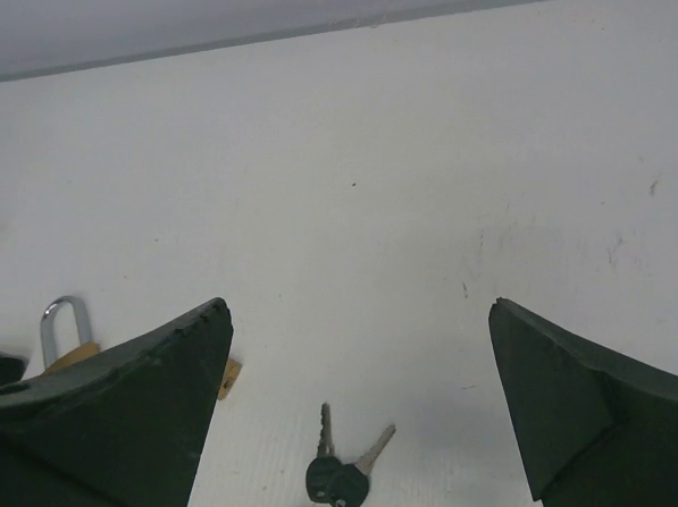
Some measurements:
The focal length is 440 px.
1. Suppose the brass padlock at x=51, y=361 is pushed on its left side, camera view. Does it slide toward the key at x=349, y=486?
Yes.
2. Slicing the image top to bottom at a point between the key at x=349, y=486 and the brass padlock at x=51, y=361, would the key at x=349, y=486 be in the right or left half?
Right.
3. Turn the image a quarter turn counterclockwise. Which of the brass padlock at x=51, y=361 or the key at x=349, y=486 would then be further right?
The key.
